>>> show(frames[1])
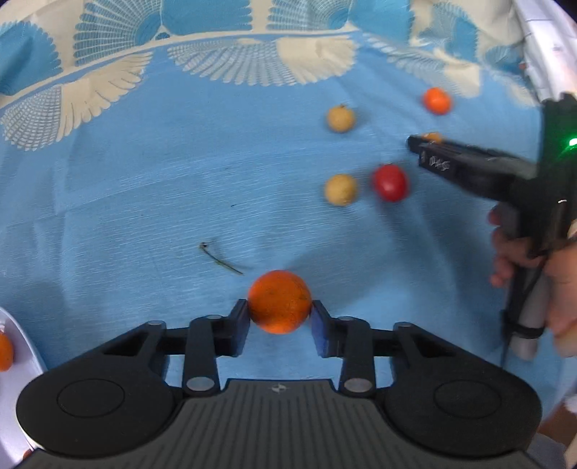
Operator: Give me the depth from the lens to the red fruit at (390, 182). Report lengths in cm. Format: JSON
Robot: {"estimate_cm": 19.7}
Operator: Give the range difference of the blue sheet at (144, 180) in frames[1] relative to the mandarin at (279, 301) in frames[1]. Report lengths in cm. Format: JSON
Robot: {"estimate_cm": 6.5}
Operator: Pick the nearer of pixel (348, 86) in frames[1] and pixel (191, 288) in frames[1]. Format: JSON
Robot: {"estimate": "pixel (191, 288) in frames[1]"}
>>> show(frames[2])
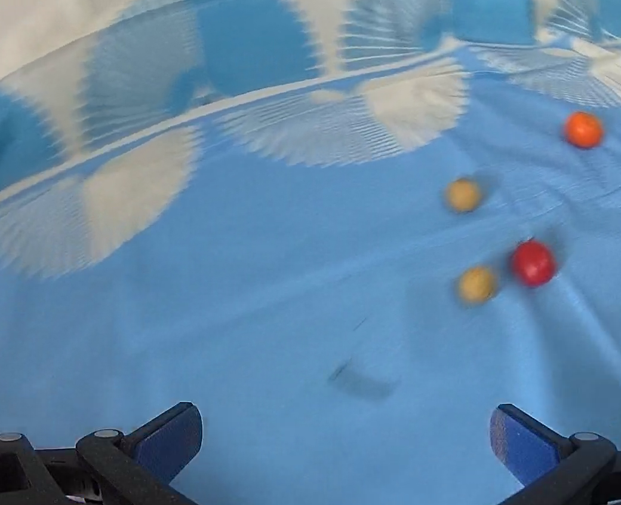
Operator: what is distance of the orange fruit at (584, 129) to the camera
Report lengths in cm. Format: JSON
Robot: {"estimate_cm": 34.4}
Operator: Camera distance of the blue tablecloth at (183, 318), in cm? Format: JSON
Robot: {"estimate_cm": 30.9}
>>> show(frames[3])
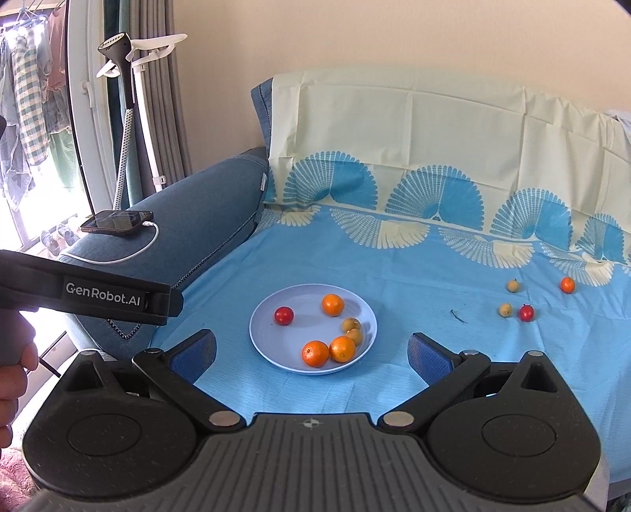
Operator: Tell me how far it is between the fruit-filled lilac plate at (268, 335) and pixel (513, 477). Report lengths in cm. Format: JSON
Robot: {"estimate_cm": 42.8}
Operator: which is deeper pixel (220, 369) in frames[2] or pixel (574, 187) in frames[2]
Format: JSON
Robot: {"estimate": "pixel (574, 187) in frames[2]"}
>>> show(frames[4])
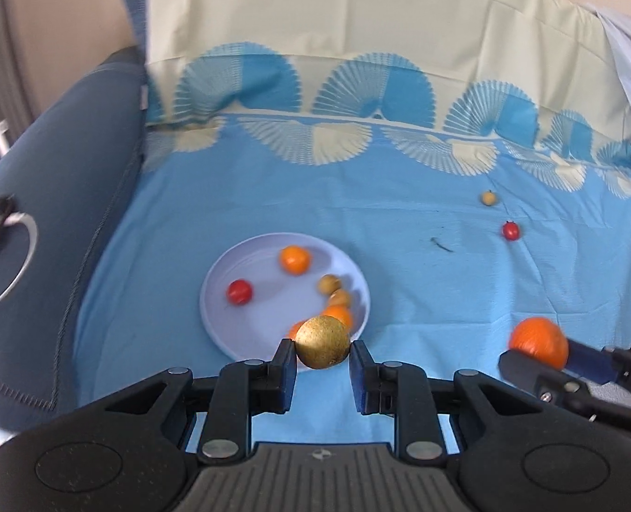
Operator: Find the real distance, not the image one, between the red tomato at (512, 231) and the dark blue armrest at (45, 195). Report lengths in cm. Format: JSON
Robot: {"estimate_cm": 67.1}
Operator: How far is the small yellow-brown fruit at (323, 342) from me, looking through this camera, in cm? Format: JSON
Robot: {"estimate_cm": 13.1}
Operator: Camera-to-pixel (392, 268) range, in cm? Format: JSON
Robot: {"estimate_cm": 45.7}
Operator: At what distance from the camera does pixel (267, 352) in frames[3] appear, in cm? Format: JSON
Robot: {"estimate_cm": 40.7}
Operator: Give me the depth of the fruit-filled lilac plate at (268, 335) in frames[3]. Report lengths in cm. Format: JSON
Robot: {"estimate_cm": 44.3}
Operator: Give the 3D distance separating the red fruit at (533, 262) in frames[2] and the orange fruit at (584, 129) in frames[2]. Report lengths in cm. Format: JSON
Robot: {"estimate_cm": 17.4}
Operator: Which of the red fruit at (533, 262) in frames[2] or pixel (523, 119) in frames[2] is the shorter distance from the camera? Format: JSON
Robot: {"estimate": "red fruit at (533, 262) in frames[2]"}
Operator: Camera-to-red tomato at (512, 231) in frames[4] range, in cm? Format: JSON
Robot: {"estimate_cm": 50.7}
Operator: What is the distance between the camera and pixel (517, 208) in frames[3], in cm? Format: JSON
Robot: {"estimate_cm": 63.1}
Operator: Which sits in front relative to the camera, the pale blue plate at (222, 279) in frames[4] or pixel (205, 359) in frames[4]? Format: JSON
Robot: {"estimate": "pixel (205, 359) in frames[4]"}
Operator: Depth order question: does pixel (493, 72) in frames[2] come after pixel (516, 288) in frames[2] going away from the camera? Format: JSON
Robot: {"estimate": true}
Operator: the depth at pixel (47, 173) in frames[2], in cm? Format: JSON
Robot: {"estimate_cm": 42.4}
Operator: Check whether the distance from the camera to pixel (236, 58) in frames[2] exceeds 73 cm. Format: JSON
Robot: {"estimate": false}
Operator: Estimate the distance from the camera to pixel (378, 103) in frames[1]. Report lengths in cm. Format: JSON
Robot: {"estimate_cm": 25.7}
